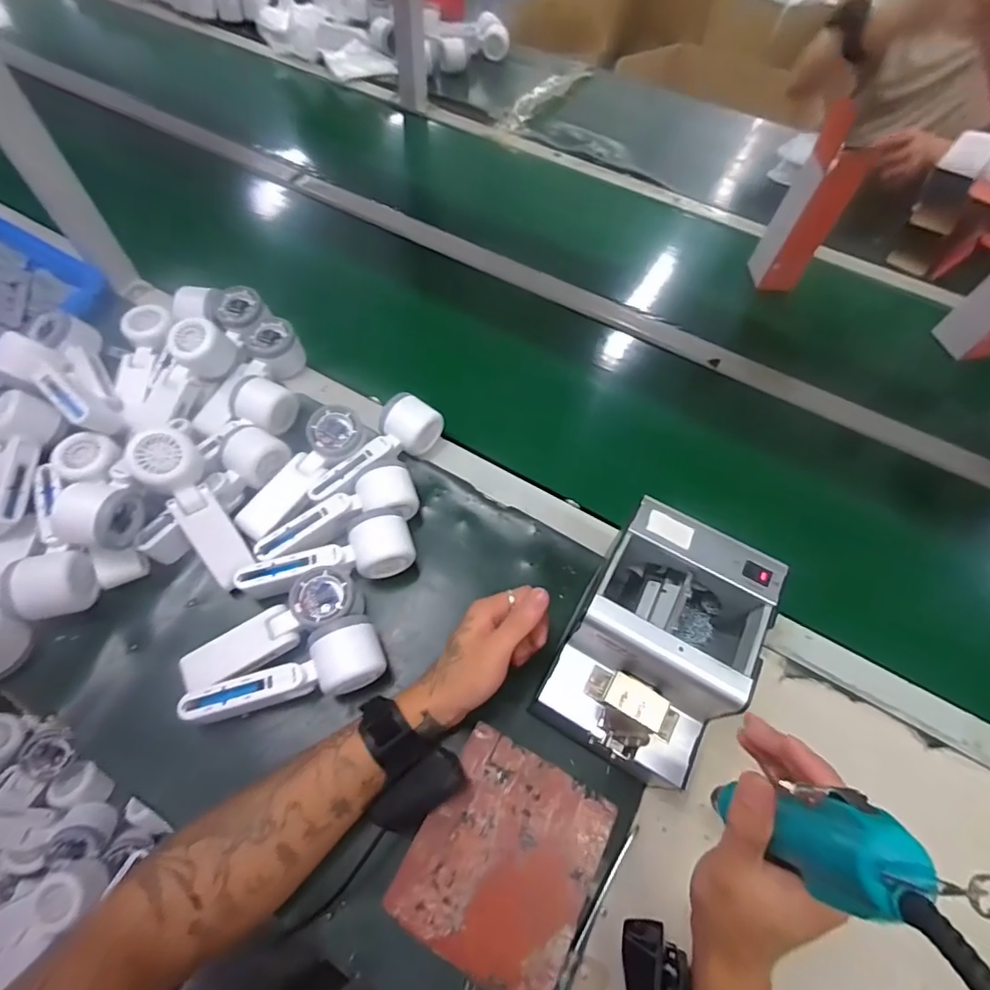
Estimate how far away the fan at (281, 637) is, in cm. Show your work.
Edge pixels: (181, 676), (353, 583)
Real size ≈ 18.4 cm
Size in the image = √((353 - 181)² + (676 - 583)²) = 196 px
Focal length ≈ 510 px
Distance from the camera = focal length × real size / size in the image = 510 × 18.4 / 196 = 47.9 cm
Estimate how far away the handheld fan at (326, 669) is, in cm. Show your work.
Edge pixels: (182, 721), (373, 628)
Real size ≈ 19.0 cm
Size in the image = √((373 - 182)² + (721 - 628)²) = 212 px
Distance from the camera = focal length × real size / size in the image = 510 × 19.0 / 212 = 45.7 cm
